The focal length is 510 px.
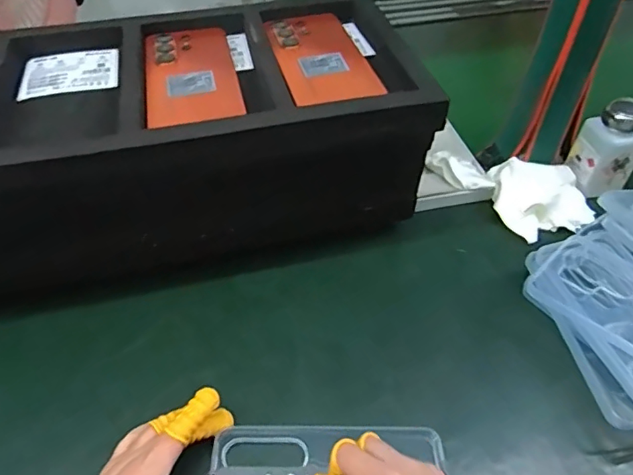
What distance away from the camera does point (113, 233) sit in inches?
17.33

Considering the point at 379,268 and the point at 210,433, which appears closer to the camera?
the point at 210,433

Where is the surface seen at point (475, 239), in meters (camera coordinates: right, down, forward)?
(0.169, 0.002, 0.544)

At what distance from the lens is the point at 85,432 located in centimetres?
41.5

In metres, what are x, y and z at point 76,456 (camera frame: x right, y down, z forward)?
(-0.189, 0.172, 0.402)

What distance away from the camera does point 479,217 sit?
56.4 cm

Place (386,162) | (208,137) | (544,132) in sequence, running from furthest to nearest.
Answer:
1. (544,132)
2. (386,162)
3. (208,137)

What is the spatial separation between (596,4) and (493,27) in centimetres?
46.7

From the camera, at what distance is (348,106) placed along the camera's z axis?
1.294ft

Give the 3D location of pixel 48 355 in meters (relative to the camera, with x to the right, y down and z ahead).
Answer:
(-0.238, 0.105, 0.454)

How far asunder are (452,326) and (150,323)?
278 mm

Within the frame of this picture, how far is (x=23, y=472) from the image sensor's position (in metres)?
0.395

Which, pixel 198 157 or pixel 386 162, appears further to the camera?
pixel 386 162

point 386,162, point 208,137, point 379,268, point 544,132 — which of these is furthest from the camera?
point 544,132

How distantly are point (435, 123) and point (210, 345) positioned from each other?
0.906ft

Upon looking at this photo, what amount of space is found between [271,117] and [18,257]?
0.828ft

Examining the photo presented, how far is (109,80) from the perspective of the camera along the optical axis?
18.25 inches

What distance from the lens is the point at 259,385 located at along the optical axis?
441 millimetres

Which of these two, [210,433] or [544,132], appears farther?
[544,132]

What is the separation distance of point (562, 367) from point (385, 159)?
23.3 cm

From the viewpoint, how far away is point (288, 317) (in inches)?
18.95

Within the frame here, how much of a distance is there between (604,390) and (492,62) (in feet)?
2.161

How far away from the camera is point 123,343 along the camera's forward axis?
46.2 cm
